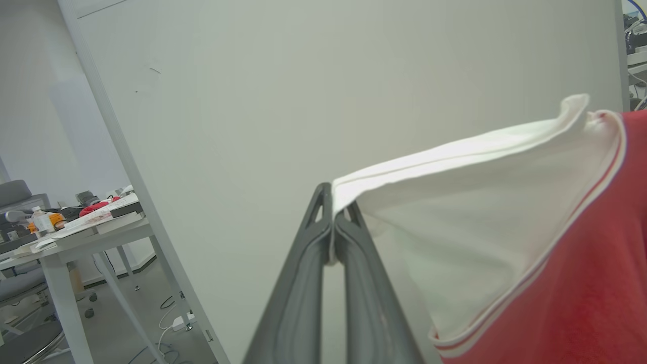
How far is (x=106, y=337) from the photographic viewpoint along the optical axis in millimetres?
1432

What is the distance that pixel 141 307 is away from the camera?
1646mm

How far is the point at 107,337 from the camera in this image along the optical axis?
1425 mm

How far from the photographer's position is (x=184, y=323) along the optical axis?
4.403ft

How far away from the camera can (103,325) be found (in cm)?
156.7

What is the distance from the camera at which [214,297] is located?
500mm
